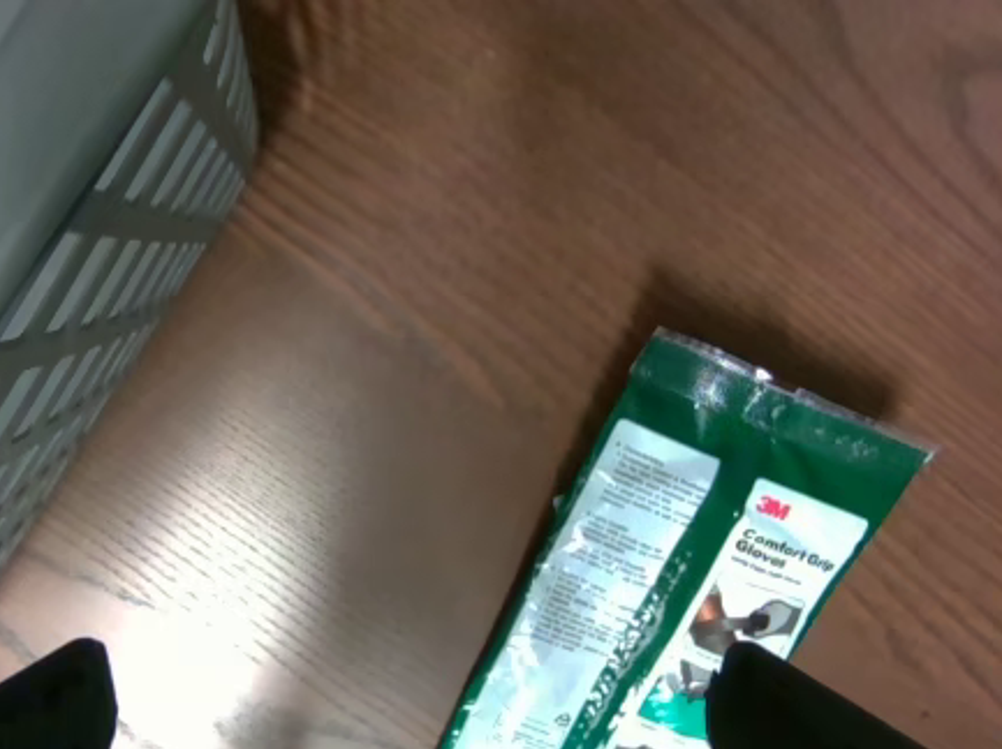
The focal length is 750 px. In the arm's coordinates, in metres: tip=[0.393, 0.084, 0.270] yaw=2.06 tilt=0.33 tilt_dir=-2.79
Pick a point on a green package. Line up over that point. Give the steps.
Green package: pixel (741, 481)
Where the gripper would land: (377, 410)
Gap right in the picture ≈ 0.165 m
Gap up in the picture ≈ -0.026 m
Picture right, in the arm's axes = (cos(yaw), sin(yaw)) = (cos(2.06), sin(2.06)) = (-0.470, 0.883)
Picture up, in the arm's axes = (-sin(yaw), cos(yaw)) = (-0.883, -0.470)
Move = gap right × picture right + gap up × picture up = 0.165 × (-0.470, 0.883) + (-0.026) × (-0.883, -0.470) = (-0.055, 0.158) m
Target = tip + move = (0.393, 0.084) + (-0.055, 0.158) = (0.338, 0.242) m
Distance to move = √((-0.055)² + 0.158²) = 0.167 m
Lined up before the move (within 0.02 m)? 0.167 ≥ 0.02, so no
